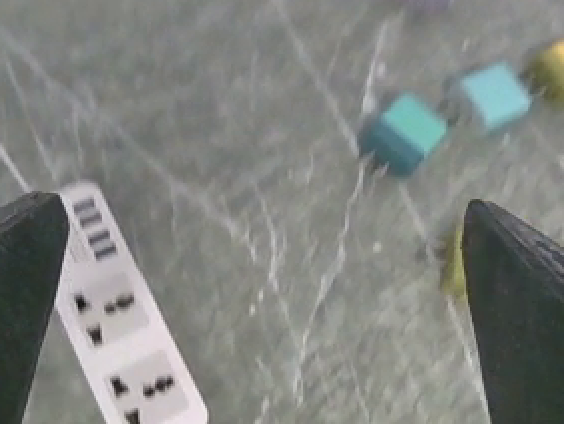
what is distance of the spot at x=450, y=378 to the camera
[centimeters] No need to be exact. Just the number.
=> 49
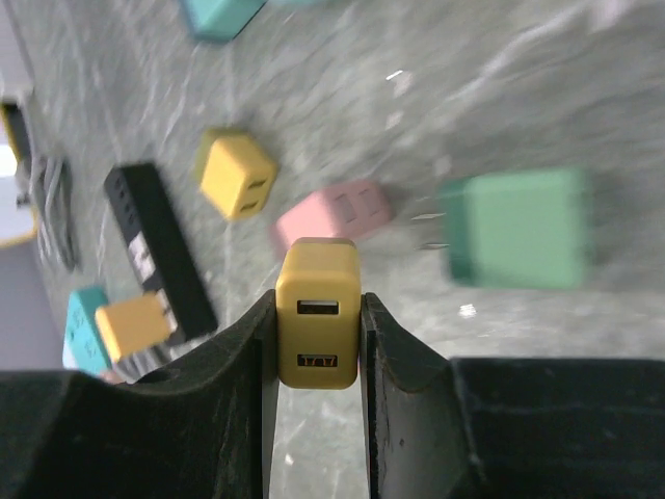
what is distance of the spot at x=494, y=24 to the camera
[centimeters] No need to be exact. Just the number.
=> 15
